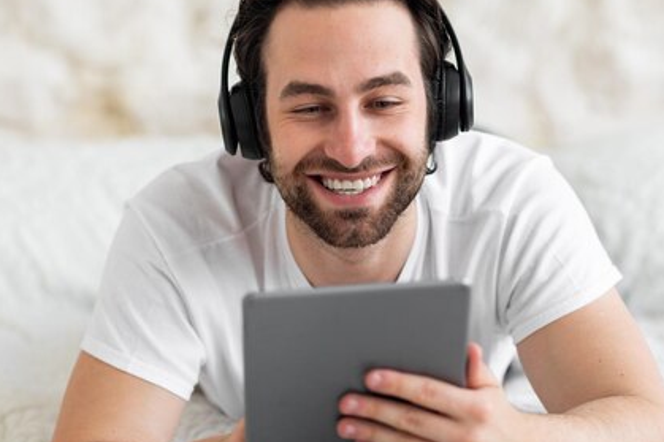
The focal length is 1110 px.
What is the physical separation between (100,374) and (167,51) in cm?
125

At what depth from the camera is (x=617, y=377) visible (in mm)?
1163

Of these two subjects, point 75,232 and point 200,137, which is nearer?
point 75,232

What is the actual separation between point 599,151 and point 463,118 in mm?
868

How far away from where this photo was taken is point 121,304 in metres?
1.25

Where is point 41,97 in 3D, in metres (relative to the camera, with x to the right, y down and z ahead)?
(-0.60, -0.26, 2.31)

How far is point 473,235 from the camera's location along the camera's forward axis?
1.31 meters

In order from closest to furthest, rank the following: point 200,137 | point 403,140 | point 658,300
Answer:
point 403,140 → point 658,300 → point 200,137

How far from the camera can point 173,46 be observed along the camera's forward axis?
2.35 metres

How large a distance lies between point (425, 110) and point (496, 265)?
0.67 ft

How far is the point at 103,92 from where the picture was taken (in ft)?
7.73

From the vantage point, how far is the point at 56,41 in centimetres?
230

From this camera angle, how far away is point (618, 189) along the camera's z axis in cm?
193

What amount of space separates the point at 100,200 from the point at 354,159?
0.89 meters

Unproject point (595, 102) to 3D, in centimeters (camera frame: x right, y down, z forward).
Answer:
(59, -26, 248)

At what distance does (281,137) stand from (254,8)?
16cm

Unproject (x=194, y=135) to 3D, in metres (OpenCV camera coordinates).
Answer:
(-0.29, -0.18, 2.37)

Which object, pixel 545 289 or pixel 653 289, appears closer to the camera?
pixel 545 289

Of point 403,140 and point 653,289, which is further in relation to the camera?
point 653,289

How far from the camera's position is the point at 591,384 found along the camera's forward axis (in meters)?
1.17

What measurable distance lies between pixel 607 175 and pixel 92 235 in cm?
90

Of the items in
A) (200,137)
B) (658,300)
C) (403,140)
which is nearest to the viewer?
(403,140)

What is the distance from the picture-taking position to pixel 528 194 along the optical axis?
1.32 metres
